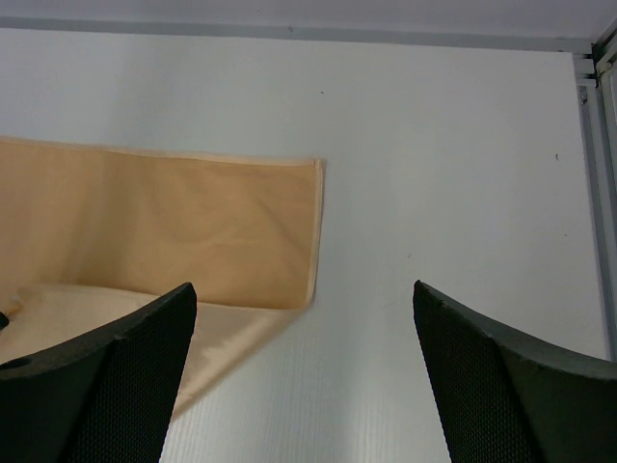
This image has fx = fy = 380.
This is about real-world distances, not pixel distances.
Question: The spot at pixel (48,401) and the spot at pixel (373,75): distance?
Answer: 46.2 centimeters

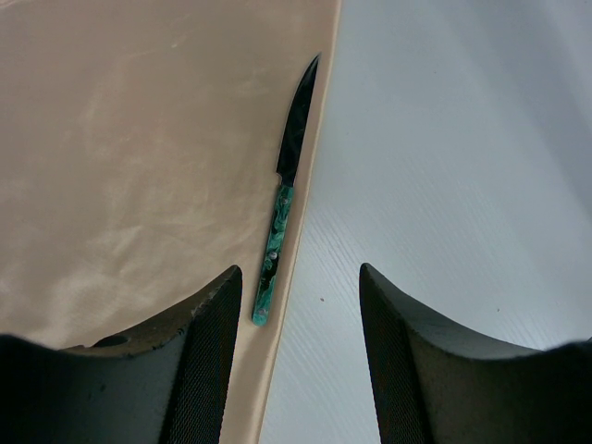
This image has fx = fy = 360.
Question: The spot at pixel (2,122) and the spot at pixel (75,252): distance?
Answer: 10.6 centimeters

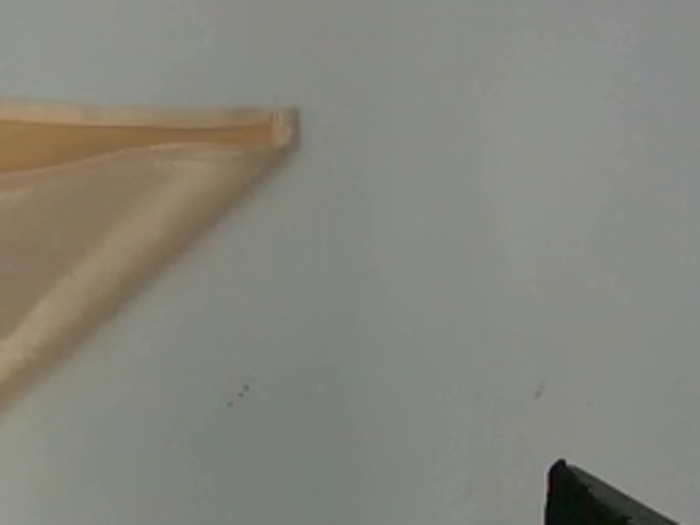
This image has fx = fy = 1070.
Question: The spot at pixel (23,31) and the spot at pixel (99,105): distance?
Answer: 4.9 centimeters

